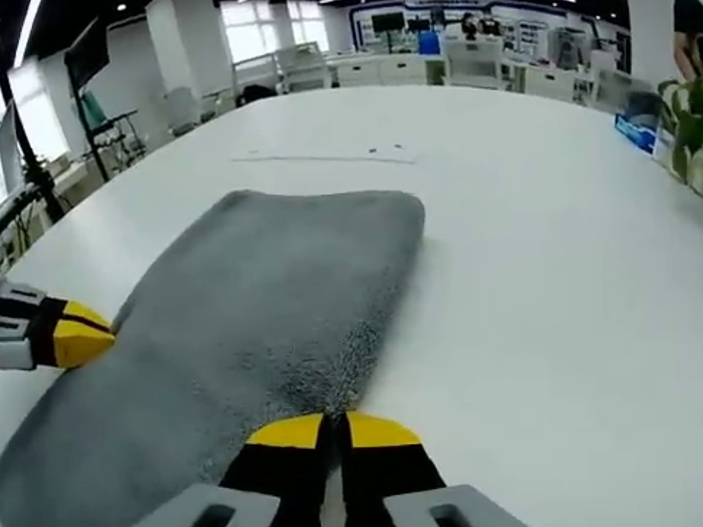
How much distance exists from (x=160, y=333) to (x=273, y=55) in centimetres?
302.7

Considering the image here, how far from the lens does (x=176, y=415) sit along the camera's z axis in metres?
0.12

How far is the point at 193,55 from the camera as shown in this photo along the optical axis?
3.15m

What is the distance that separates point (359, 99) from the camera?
0.67 meters

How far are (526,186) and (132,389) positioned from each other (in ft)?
1.15

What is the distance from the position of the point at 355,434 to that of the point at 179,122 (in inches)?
146.74

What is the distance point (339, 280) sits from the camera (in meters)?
0.16

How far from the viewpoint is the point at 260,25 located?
175.52 inches

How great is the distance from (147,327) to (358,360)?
0.437 ft

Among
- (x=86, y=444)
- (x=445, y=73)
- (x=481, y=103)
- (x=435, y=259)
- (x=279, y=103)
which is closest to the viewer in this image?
(x=86, y=444)

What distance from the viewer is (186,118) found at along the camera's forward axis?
281.0cm

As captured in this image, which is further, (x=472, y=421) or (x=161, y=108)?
(x=161, y=108)

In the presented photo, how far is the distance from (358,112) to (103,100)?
187.51 inches

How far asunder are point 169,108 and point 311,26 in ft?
14.88

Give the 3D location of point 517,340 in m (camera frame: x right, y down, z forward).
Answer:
(0.089, 0.039, 0.142)

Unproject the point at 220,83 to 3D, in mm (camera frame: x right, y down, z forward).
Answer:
(-1861, -2694, 3676)

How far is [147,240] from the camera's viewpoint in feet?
0.93

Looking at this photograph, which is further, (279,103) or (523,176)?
(279,103)

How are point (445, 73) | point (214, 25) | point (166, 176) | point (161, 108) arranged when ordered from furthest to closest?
point (214, 25) > point (161, 108) > point (445, 73) > point (166, 176)

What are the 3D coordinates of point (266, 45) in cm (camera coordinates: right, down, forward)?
(-152.5, -425.1, 470.2)

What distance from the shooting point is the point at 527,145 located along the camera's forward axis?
345 millimetres

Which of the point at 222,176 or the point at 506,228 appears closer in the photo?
the point at 506,228

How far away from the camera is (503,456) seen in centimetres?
9.9
